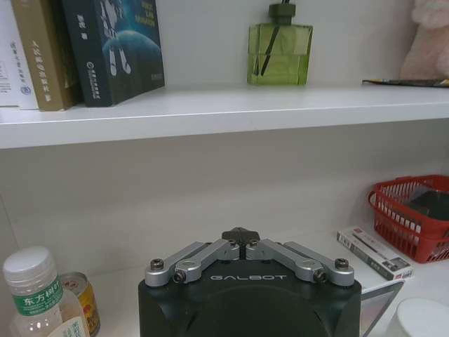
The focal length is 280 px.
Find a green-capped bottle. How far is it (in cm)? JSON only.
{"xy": [279, 43], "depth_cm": 40.9}
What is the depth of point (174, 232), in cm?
52.4
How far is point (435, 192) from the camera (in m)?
0.669
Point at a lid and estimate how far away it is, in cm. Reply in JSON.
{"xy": [29, 266], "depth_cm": 25.3}
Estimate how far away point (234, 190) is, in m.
0.529
